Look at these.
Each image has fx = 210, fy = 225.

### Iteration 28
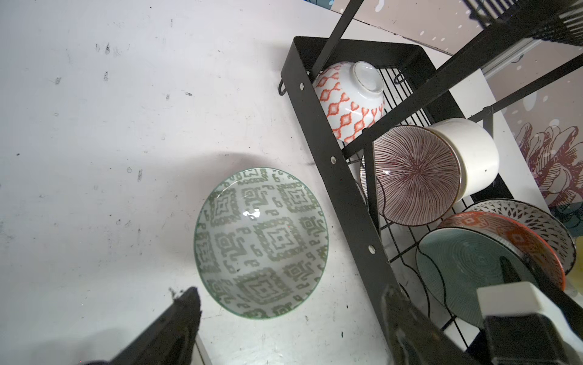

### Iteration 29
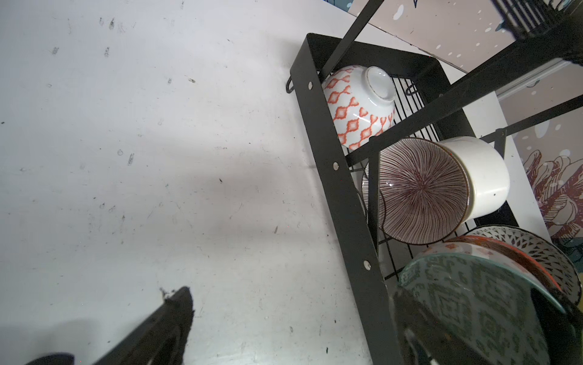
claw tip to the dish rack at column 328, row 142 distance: 15.7 centimetres
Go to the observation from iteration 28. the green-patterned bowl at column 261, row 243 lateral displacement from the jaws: left 2.9 centimetres
